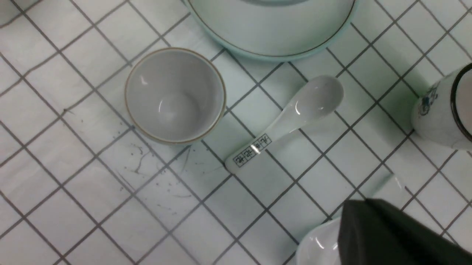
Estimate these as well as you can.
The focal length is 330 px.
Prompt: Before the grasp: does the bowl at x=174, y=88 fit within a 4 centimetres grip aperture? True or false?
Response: False

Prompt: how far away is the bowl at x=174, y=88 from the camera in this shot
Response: About 31.3 centimetres

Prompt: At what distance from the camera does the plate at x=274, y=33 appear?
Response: About 34.1 centimetres

